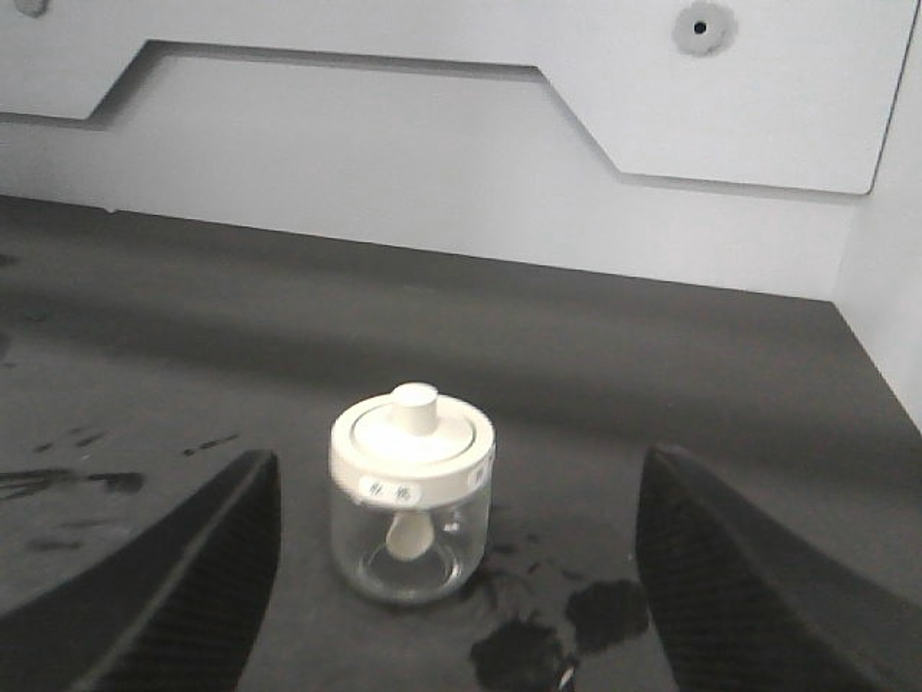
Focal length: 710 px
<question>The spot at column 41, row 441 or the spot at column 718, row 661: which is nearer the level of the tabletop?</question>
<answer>the spot at column 41, row 441</answer>
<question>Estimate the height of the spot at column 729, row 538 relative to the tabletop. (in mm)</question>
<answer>about 211 mm</answer>
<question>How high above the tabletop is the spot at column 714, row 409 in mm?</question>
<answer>about 0 mm</answer>
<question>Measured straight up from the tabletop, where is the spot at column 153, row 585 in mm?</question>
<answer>about 210 mm</answer>
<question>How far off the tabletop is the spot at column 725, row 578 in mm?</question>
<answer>about 207 mm</answer>
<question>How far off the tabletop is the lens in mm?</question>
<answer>about 268 mm</answer>
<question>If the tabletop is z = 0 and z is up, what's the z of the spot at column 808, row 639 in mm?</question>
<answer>about 215 mm</answer>
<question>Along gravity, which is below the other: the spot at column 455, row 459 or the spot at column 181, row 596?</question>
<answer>the spot at column 455, row 459</answer>
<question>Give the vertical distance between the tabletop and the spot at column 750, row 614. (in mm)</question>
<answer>about 209 mm</answer>
